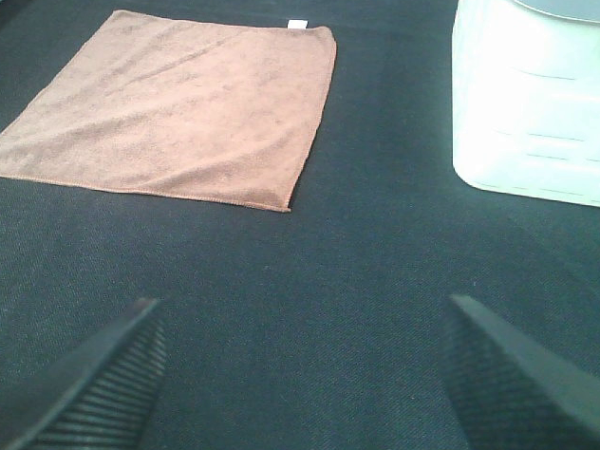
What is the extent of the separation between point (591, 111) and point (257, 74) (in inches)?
14.88

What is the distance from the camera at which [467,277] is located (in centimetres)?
40.7

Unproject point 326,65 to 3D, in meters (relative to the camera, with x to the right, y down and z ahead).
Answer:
(0.034, -0.206, 0.606)

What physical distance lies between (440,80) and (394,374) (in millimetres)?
380

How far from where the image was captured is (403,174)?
485 mm

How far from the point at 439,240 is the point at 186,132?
0.970ft

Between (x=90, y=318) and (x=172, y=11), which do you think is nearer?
(x=90, y=318)

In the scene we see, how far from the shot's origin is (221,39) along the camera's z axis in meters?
0.65

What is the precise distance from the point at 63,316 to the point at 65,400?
1.173ft

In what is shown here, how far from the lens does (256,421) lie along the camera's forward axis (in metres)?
0.34

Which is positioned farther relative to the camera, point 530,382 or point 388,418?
point 388,418

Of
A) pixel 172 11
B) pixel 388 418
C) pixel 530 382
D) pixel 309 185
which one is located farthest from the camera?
pixel 172 11

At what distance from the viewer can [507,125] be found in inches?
15.23

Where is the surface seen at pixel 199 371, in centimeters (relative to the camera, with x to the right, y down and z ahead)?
(-7.5, 11.0, 36.1)

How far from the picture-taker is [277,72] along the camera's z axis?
23.53 inches

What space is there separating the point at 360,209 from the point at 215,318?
17.0 centimetres

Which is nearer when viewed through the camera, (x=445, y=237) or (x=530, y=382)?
(x=530, y=382)

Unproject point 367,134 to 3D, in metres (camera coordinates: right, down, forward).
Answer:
(0.075, -0.101, 0.524)

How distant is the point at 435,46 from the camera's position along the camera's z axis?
62.8cm

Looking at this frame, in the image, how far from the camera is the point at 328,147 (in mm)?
512

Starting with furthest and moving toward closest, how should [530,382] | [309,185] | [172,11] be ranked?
[172,11]
[309,185]
[530,382]

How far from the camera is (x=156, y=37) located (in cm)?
65.1

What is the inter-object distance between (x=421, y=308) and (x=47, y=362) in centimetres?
29.4
